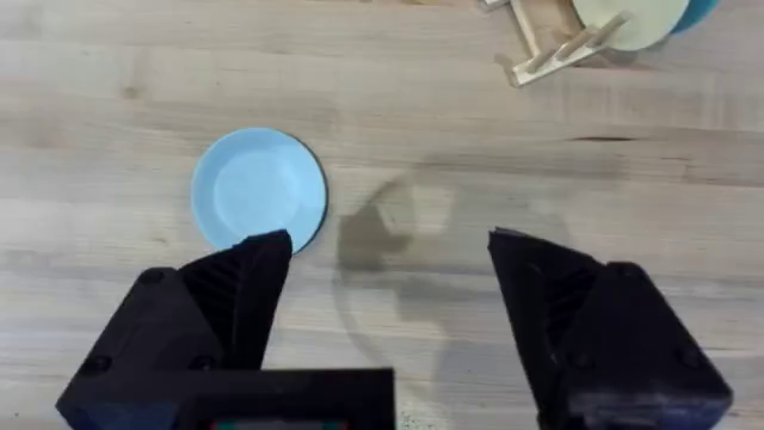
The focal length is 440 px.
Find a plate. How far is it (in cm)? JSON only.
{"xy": [259, 192], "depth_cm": 37.3}
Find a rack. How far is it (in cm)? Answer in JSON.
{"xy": [543, 54], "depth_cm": 35.0}
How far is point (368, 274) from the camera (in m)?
0.377
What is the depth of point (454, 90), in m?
0.367
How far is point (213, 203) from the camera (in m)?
0.374
